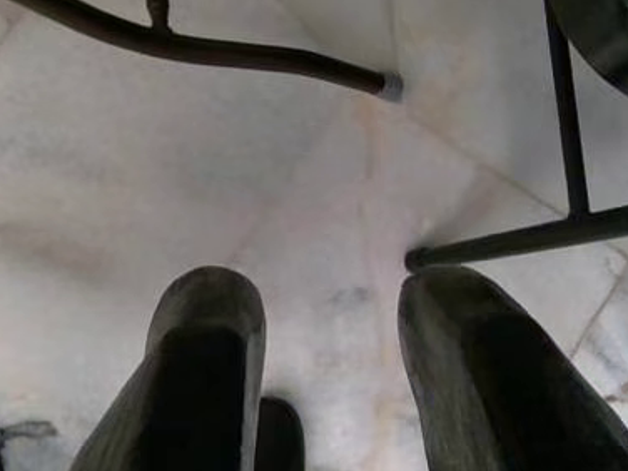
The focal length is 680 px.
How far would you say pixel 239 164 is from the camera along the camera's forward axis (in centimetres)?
66.7

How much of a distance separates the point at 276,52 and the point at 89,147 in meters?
0.22

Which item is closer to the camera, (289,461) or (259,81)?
(289,461)

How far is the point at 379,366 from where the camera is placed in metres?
0.65

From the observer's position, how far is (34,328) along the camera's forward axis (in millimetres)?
657

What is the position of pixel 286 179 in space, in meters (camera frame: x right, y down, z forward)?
(-0.027, -0.054, 0.666)

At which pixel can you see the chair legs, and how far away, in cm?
[253,52], 57.2 cm

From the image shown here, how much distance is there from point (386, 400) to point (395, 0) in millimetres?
394

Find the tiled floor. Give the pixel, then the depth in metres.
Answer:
(17, 177), 0.669 metres

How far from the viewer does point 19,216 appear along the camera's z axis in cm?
66.6

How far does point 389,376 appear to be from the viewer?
65.0 centimetres

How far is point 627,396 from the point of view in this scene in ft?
2.17

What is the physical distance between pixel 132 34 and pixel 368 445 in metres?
0.42

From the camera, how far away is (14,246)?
664mm

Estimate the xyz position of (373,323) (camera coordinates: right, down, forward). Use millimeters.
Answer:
(58, 86, 655)

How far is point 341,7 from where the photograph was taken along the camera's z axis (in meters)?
0.68

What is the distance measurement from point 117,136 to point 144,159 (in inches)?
1.42
